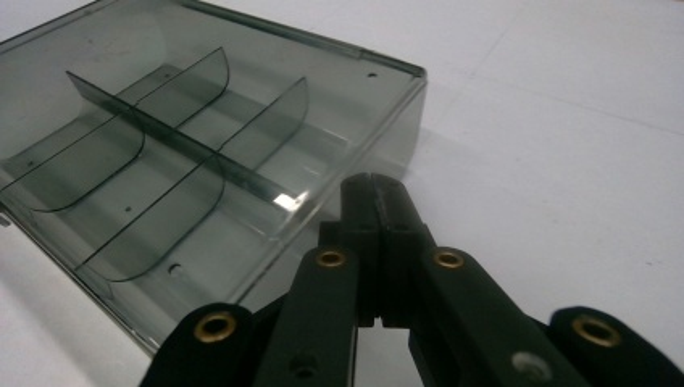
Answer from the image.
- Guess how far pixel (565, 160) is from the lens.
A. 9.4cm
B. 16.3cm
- B. 16.3cm
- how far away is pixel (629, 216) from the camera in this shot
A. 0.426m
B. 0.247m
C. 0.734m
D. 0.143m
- D. 0.143m
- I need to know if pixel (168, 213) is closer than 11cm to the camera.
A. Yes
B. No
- B. No
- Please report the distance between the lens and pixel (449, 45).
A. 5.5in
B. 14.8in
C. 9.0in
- C. 9.0in
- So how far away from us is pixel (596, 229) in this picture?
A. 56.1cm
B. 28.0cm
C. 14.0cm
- C. 14.0cm
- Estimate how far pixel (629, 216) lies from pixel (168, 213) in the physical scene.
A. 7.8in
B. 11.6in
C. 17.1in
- A. 7.8in
